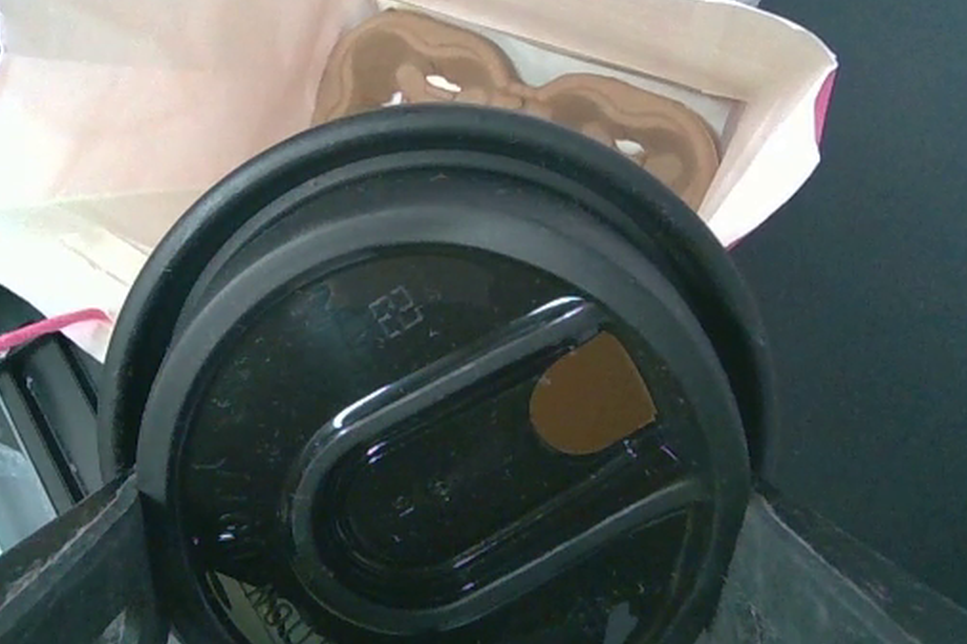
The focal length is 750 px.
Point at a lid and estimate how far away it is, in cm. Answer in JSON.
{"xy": [432, 417], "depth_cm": 8.8}
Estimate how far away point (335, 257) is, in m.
0.082
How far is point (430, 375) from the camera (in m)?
0.086
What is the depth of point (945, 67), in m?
0.454
